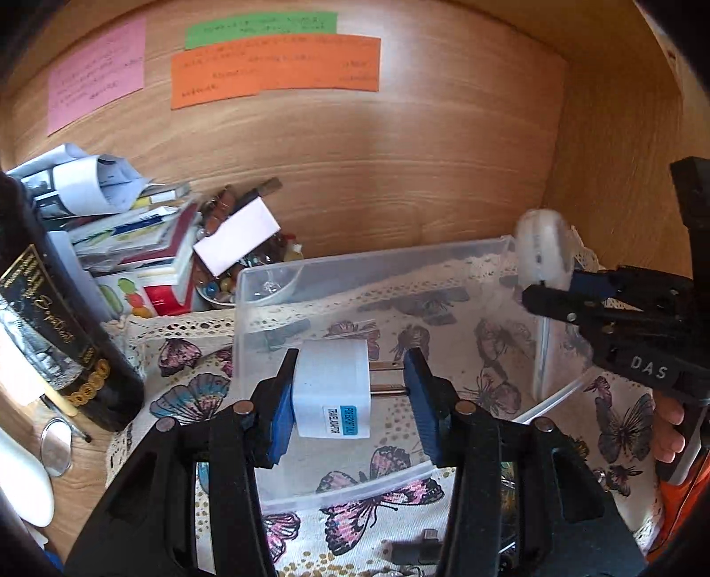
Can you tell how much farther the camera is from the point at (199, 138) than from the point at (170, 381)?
1.2 inches, approximately.
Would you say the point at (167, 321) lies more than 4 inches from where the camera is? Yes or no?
yes
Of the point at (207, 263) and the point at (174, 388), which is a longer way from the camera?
That's the point at (207, 263).
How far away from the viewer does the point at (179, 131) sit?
It's roughly 7.5 inches from the lens.
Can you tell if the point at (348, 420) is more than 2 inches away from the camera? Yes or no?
yes
